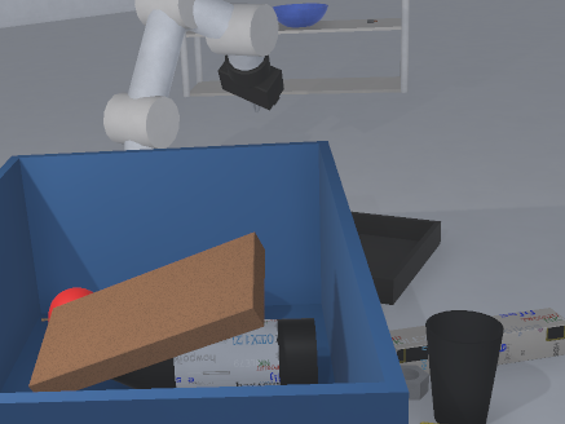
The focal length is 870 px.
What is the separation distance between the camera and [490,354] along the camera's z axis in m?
0.844

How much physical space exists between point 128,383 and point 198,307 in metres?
0.184

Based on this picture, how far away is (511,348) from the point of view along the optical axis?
0.996m

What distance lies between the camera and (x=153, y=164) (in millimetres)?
1086

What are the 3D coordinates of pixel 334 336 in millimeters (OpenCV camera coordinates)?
(56, 135, 951)

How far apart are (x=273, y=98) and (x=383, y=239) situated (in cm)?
34.4

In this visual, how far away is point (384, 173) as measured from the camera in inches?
67.24

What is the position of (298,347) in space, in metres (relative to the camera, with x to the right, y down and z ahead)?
(0.016, 0.141, 0.913)

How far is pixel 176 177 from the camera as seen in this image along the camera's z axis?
3.585 feet

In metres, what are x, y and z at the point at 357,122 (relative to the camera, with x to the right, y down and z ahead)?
(0.178, -0.215, 2.115)

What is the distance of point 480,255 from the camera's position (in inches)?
51.42

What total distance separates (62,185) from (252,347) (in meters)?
0.352

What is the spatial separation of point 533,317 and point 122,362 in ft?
1.608

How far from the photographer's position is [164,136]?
4.443 ft

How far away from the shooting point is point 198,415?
0.532 meters

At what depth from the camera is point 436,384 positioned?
2.859 ft
